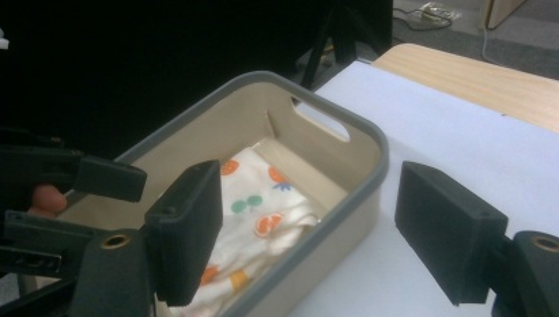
Comparing how far the point at (109, 60) and the point at (229, 240) are from the camera, the farther is the point at (109, 60).
Measured from the camera, the farther of the point at (514, 304) and the point at (298, 180) is the point at (298, 180).
Of the point at (229, 15) and the point at (308, 97), the camera is closer to the point at (308, 97).
In this image, the depth of the point at (271, 196) is roughly 29 cm.
From the point at (308, 97) to the point at (229, 15) it is 90 cm.
